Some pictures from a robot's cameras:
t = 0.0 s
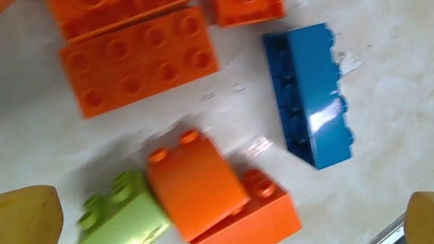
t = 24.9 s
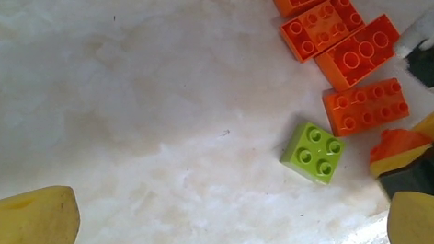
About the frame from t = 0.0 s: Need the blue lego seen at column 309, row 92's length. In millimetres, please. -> Best guess, 63 mm.
